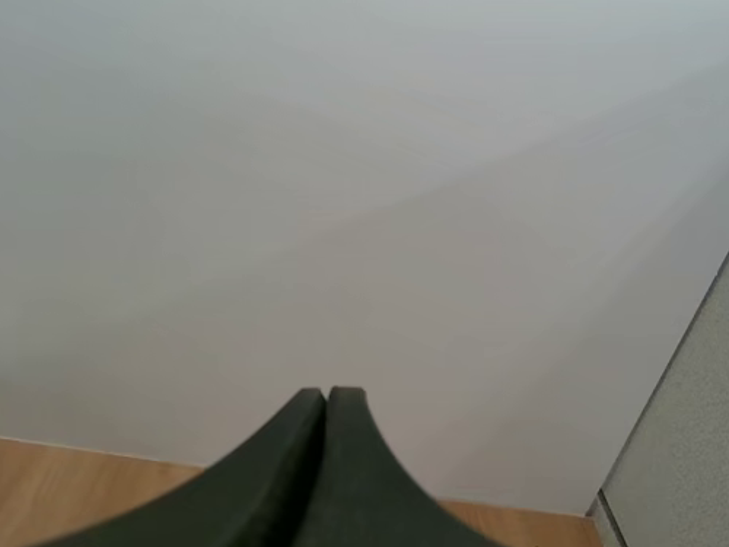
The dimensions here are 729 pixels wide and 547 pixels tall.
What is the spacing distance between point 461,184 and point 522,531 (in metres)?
0.453

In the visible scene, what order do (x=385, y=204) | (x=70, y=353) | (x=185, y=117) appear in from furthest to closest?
(x=70, y=353) > (x=385, y=204) > (x=185, y=117)

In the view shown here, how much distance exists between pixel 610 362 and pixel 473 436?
0.180 meters

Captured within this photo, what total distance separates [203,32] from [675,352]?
58.1 centimetres

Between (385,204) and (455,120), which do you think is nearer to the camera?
(455,120)

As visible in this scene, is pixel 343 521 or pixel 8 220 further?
pixel 8 220

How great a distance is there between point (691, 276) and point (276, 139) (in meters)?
0.442

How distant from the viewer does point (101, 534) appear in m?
0.057

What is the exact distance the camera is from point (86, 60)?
0.464 meters

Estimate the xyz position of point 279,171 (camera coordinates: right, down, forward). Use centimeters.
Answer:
(-7.6, -9.2, 51.0)

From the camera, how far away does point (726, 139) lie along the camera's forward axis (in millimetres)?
503

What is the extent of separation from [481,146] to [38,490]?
0.583m

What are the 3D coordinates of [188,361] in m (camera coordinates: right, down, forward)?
(-0.185, 0.092, 0.612)

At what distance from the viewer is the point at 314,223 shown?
53.5 centimetres

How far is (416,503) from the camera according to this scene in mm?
70

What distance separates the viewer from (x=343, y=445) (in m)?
0.092

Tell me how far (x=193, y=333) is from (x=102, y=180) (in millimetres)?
176

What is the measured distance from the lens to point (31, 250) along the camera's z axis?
549 millimetres

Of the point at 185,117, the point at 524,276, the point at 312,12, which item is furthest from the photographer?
the point at 524,276

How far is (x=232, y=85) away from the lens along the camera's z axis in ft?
1.553

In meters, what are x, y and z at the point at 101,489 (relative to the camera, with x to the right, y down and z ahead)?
(-0.289, 0.237, 0.640)

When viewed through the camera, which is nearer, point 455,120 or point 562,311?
point 455,120

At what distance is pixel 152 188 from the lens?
1.698 ft
